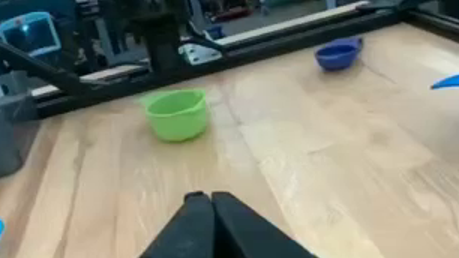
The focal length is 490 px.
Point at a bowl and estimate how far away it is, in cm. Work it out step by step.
Pixel: (182, 126)
Endpoints: (148, 119), (206, 112)
Apparent span = sqrt((206 - 148)^2 + (119 - 112)^2) = 58 px
Physical span ≈ 5.9 cm
Depth = focal length * physical span / apparent span = 490 * 5.9 / 58 = 49.8 cm
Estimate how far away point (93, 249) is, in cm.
37.1
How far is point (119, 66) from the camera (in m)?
0.72
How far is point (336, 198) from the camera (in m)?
0.35
